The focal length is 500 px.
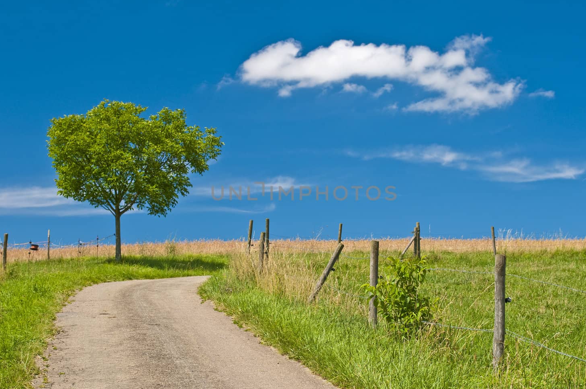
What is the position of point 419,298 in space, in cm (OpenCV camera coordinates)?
(205, 168, 806)

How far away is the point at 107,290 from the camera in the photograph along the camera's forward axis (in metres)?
16.9

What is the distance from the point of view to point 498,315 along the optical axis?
6.82 metres

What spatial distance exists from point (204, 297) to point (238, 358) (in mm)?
6606

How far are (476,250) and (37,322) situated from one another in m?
28.6

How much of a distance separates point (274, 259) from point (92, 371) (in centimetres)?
721

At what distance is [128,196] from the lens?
30775 millimetres

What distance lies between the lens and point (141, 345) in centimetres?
897

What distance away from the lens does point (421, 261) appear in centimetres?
791

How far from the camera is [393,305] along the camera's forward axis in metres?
7.98

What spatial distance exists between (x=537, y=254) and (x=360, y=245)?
11865 mm

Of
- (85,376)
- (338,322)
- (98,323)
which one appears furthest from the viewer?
(98,323)

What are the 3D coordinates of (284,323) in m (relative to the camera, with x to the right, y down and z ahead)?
(-0.14, 2.31, 8.96)

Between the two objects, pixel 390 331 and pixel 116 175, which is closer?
pixel 390 331

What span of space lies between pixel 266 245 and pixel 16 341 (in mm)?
8004

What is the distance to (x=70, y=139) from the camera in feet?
97.6

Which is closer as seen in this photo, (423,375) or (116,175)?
(423,375)

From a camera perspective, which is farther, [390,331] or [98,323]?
[98,323]

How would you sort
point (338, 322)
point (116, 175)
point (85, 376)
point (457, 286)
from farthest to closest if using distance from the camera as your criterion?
point (116, 175)
point (457, 286)
point (338, 322)
point (85, 376)

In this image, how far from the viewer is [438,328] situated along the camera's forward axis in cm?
802

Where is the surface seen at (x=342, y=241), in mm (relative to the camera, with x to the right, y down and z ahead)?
(3377, 3212, 34213)

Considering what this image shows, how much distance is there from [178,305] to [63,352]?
4736 millimetres

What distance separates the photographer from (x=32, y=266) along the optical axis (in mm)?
27201
